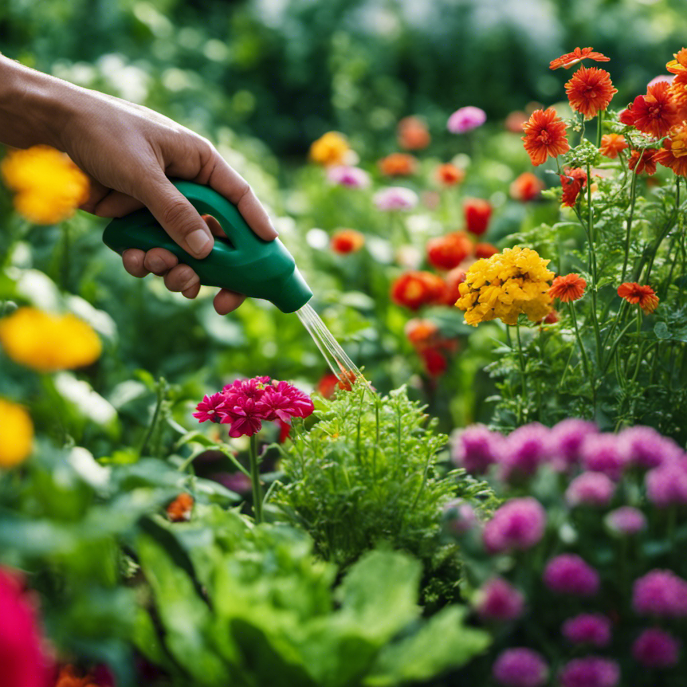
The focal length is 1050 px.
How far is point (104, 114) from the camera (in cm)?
117.1
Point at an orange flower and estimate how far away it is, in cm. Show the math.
Location: (577, 58)
Opposite edges: (549, 64), (608, 57)
Apparent size = √((608 - 549)² + (64 - 57)²) = 59 px
Real size ≈ 6.0 cm
Distance = focal length × real size / apparent size = 1050 × 6.0 / 59 = 106.8 cm
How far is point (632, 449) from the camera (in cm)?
86.7
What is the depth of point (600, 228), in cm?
111.6
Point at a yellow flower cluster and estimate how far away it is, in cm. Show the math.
Location: (506, 287)
Opposite edges: (455, 303), (553, 274)
Apparent size = √((553 - 455)² + (303 - 274)²) = 102 px
Real size ≈ 10.0 cm
Distance = focal length × real size / apparent size = 1050 × 10.0 / 102 = 102.9 cm
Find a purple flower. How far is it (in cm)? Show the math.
Location: (515, 525)
Opposite edges: (485, 545), (543, 508)
Apparent size = √((543 - 485)² + (545 - 508)²) = 69 px
Real size ≈ 5.5 cm
Distance = focal length × real size / apparent size = 1050 × 5.5 / 69 = 83.7 cm
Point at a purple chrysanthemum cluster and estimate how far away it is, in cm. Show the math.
Location: (253, 405)
Opposite edges: (193, 413), (310, 398)
Apparent size = √((310 - 193)² + (413 - 398)²) = 118 px
Real size ≈ 11.8 cm
Distance = focal length × real size / apparent size = 1050 × 11.8 / 118 = 105.0 cm
